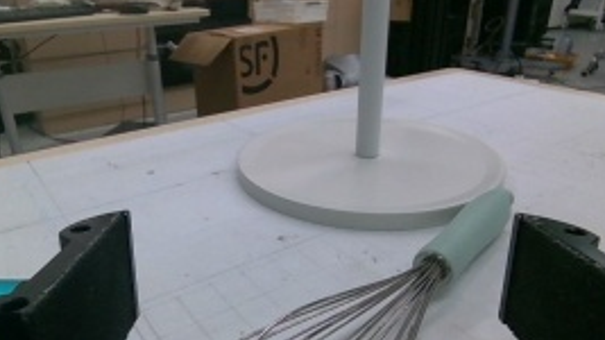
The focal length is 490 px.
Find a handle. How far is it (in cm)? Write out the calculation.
Location: (476, 225)
Edges: (453, 218), (481, 248)
Size in pixels = sqrt((481 - 453)^2 + (248 - 218)^2) = 41 px
Real size: about 2.2 cm
Depth = focal length * real size / size in pixels = 490 * 2.2 / 41 = 26.3 cm
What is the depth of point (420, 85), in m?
0.650
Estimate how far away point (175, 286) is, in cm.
26.7
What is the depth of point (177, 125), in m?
0.521
